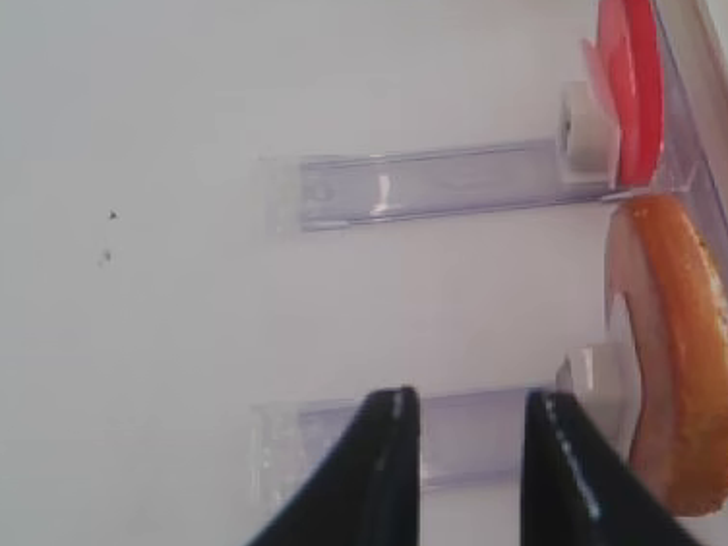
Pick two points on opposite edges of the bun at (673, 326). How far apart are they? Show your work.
Physical size ≈ 8.0 cm
Opposite edges: (655, 196), (701, 514)
Size in the image = √((701 − 655)² + (514 − 196)²) = 321 px
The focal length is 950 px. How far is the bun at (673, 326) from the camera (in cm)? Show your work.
Depth = focal length × physical size / size in the image = 950 × 8.0 / 321 = 23.7 cm
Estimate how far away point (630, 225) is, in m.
0.253
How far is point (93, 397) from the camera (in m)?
0.330
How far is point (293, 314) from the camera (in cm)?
34.6
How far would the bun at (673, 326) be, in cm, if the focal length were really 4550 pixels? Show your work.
Depth = focal length × physical size / size in the image = 4550 × 8.0 / 321 = 113.4 cm
